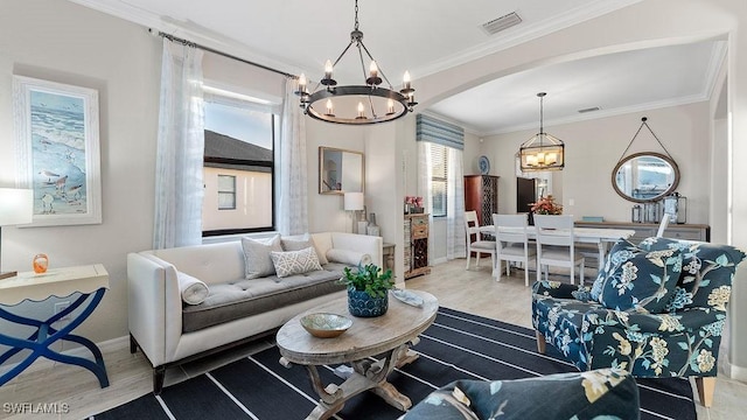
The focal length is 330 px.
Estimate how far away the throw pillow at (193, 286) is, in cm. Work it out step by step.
Edges: (188, 274), (188, 305)
True size ≈ 21.1 cm
Apparent size = 305 − 274 = 31 px
Depth = focal length × true size ÷ apparent size = 330 × 21.1 ÷ 31 = 224.6 cm
